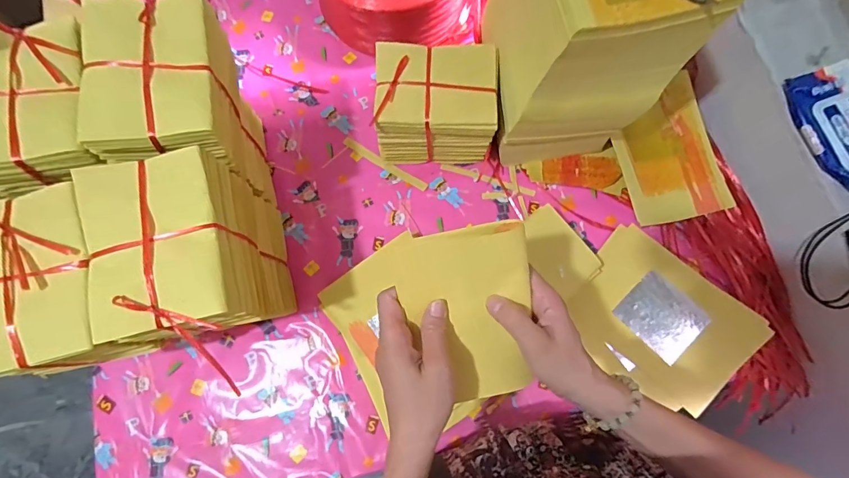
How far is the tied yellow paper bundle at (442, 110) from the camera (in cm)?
62.7
